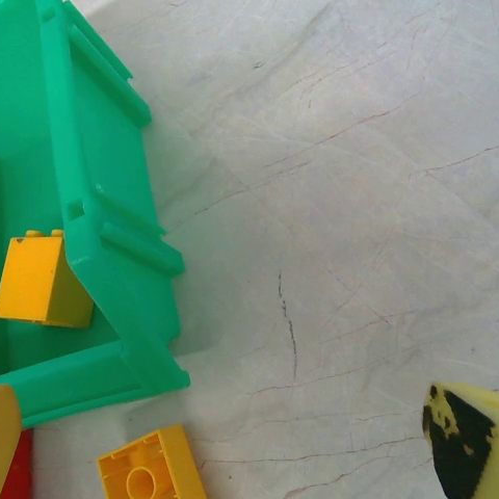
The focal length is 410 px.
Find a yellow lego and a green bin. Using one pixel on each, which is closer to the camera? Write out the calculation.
Yellow lego: at (42, 291), depth ≈ 18.1 cm
Green bin: at (16, 116), depth ≈ 23.1 cm
Depths: 18.1 < 23.1
Closer: yellow lego
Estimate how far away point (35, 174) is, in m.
0.248
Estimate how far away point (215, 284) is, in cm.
18.9
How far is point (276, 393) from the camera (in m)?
0.166
